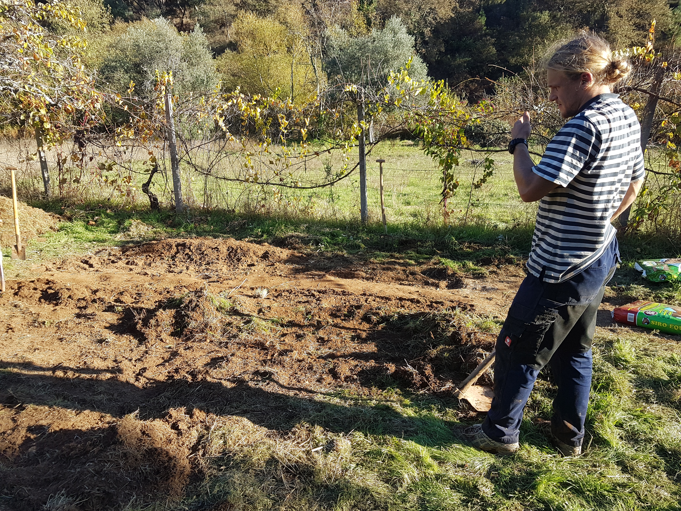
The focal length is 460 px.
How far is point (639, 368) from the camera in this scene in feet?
11.4

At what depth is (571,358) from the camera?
8.00 ft

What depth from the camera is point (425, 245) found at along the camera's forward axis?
21.7ft

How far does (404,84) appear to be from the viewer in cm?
664

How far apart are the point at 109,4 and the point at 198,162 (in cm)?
3660

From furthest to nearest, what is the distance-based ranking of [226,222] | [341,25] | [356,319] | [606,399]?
1. [341,25]
2. [226,222]
3. [356,319]
4. [606,399]

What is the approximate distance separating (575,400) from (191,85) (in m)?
25.2

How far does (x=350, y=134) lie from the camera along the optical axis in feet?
22.6

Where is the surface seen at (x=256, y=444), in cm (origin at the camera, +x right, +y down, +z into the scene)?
(-49, 111, 268)

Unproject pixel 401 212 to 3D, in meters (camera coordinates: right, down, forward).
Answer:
(1.16, -0.81, 8.61)

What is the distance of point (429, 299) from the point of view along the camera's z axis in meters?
4.71

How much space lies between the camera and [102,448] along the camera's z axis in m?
2.59

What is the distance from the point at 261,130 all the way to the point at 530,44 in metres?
25.5

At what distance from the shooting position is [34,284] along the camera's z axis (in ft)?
15.9

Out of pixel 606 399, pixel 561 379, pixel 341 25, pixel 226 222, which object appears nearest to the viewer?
pixel 561 379

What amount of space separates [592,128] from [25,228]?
305 inches

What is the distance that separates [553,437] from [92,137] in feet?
28.6

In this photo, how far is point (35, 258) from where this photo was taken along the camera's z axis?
6.12m

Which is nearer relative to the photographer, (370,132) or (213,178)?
(370,132)

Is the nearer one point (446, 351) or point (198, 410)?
point (198, 410)

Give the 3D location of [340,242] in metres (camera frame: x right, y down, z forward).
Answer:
(0.00, -0.19, 6.86)

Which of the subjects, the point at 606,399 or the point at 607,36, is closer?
the point at 606,399

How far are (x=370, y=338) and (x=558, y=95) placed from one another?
8.20 ft
